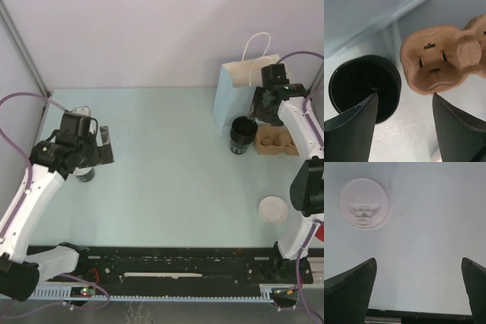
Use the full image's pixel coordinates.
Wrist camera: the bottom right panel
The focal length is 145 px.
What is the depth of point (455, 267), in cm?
37.8
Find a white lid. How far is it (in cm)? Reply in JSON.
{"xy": [364, 203], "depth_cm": 23.8}
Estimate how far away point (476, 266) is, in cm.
11.2
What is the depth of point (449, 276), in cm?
38.0
